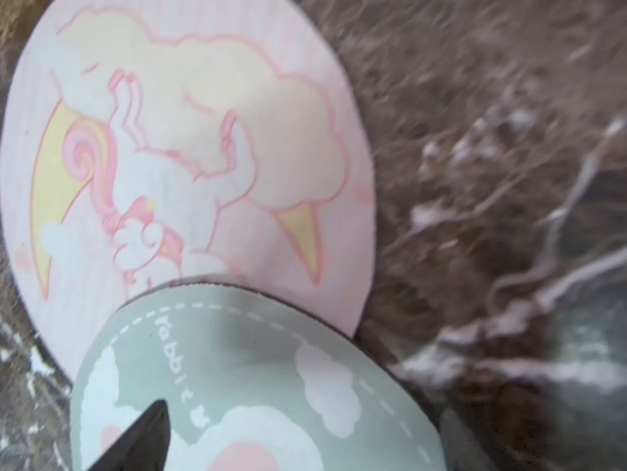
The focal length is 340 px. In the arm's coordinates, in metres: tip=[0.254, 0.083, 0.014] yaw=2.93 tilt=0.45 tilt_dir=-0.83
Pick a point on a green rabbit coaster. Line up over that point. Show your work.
Green rabbit coaster: pixel (240, 359)
Where the gripper would land: (332, 356)
Offset right in the image ≈ -0.032 m
Offset up in the image ≈ -0.009 m
Image right, in the arm's axes = (cos(yaw), sin(yaw)) = (cos(2.93), sin(2.93)) = (-0.978, 0.210)
Image up, in the arm's axes = (-sin(yaw), cos(yaw)) = (-0.210, -0.978)
Move = offset right · image right + offset up · image up = -0.032 · (-0.978, 0.210) + (-0.009) · (-0.210, -0.978) = (0.033, 0.002) m
Goal = tip + move = (0.254, 0.083) + (0.033, 0.002) = (0.287, 0.085) m
Length of the move = √(0.033² + 0.002²) = 0.033 m
Lined up already (within 0.02 m)? 0.033 ≥ 0.02, so no
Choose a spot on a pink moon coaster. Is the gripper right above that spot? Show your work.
Pink moon coaster: pixel (189, 122)
Where the gripper would land: (332, 356)
Offset right in the image ≈ -0.058 m
Offset up in the image ≈ 0.065 m
Image right, in the arm's axes = (cos(yaw), sin(yaw)) = (cos(2.93), sin(2.93)) = (-0.978, 0.210)
Image up, in the arm's axes = (-sin(yaw), cos(yaw)) = (-0.210, -0.978)
Move = offset right · image right + offset up · image up = -0.058 · (-0.978, 0.210) + 0.065 · (-0.210, -0.978) = (0.043, -0.076) m
Goal = tip + move = (0.254, 0.083) + (0.043, -0.076) = (0.297, 0.007) m
Length of the move = √(0.043² + (-0.076)²) = 0.087 m
Lined up (within 0.02 m)? 0.087 ≥ 0.02, so no
